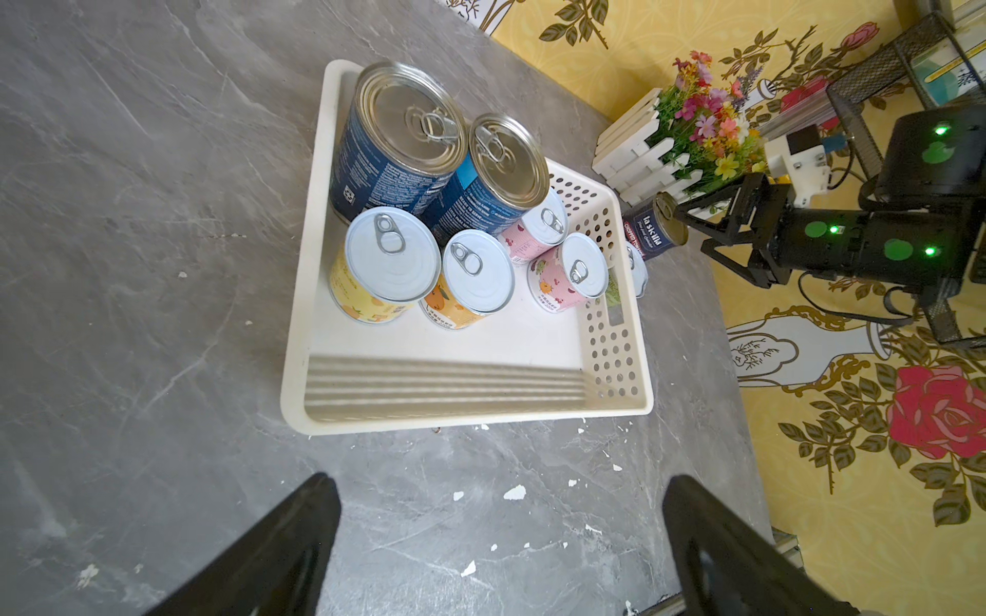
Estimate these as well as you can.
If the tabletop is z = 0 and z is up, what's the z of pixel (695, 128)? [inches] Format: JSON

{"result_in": 5.8}

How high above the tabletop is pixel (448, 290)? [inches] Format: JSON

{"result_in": 2.3}

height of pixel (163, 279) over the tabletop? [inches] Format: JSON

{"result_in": 0.0}

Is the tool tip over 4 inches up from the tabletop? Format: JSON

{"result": true}

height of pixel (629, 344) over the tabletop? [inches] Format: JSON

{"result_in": 2.8}

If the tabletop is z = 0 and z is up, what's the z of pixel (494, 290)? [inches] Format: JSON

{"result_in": 2.4}

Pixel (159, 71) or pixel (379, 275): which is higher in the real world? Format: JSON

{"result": "pixel (379, 275)"}

